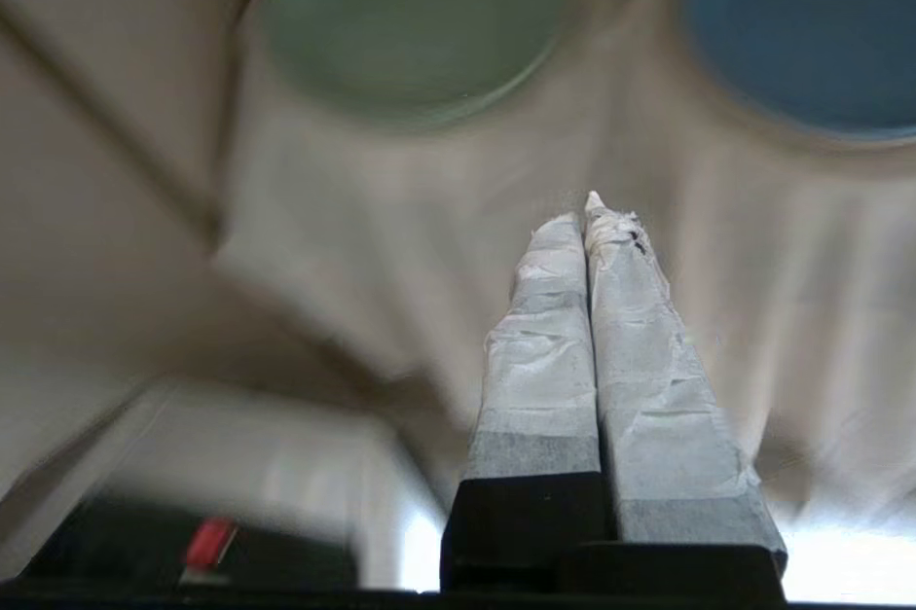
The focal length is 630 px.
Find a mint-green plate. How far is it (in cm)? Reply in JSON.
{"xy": [415, 15], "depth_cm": 43.0}
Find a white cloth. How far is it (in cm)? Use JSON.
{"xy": [912, 282], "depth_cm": 36.2}
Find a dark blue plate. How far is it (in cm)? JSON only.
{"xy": [864, 10], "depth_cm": 37.0}
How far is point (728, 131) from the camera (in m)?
0.35
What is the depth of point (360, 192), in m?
0.40
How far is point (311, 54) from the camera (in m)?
0.41
